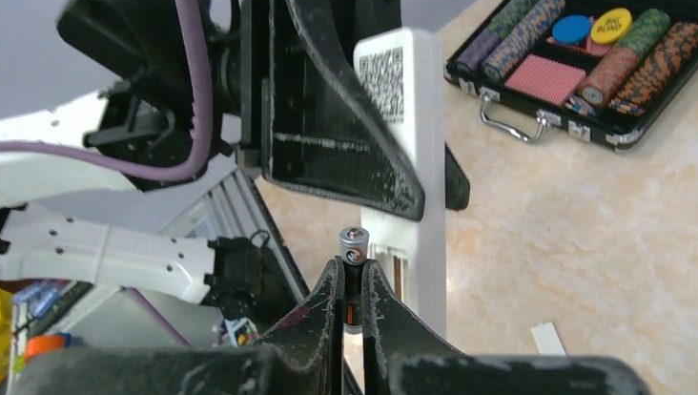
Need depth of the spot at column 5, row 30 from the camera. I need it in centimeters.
It's 52.3 cm away.
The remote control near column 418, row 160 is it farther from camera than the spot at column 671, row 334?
no
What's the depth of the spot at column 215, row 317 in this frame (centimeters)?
It's 64.6 cm away.
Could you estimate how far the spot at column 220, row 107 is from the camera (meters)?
Its depth is about 0.262 m.
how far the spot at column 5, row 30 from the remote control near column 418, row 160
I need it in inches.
The distance is about 23.8 in.
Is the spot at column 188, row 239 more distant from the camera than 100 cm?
no
